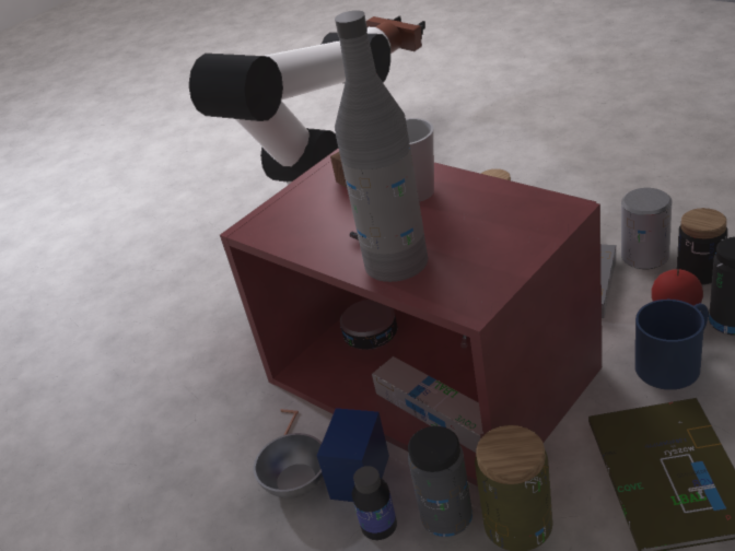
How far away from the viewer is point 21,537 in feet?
3.721

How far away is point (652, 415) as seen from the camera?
1100 millimetres

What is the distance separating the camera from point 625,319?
1.267 m

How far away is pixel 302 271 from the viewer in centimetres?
105.1

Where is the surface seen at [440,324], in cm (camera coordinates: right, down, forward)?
(7.9, 5.3, 92.9)

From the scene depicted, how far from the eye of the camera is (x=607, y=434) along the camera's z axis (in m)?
1.088

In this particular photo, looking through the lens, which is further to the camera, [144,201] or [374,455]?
[144,201]

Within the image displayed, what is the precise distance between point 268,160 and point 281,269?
37.1 cm

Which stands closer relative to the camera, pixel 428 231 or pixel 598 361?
pixel 428 231

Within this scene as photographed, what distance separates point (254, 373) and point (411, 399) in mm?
288

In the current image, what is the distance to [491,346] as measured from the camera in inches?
36.27

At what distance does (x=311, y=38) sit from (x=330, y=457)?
5.320 feet

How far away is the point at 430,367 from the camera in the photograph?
4.061 ft

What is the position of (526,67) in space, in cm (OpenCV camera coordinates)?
(37.3, -48.8, 201.0)

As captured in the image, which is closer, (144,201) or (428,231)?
(428,231)

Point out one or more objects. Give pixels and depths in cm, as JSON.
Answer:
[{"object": "jar", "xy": [700, 242], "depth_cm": 124.9}, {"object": "mug", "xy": [669, 355], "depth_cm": 110.8}, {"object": "bottle", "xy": [377, 162], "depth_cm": 89.2}]

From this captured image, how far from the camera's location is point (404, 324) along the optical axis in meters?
1.325

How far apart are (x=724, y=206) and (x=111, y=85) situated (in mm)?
1660
